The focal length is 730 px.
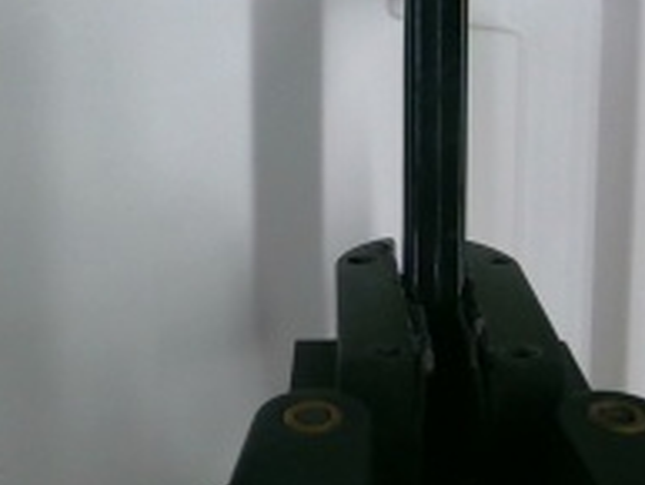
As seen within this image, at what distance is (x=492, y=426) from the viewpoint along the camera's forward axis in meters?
0.076

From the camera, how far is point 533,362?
7.6 cm

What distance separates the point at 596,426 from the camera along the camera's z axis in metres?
0.069

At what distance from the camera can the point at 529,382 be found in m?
0.076

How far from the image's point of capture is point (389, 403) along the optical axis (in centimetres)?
7.7

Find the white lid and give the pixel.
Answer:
(75, 115)

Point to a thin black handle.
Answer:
(432, 65)

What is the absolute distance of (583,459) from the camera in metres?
0.064

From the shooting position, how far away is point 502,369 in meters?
0.076
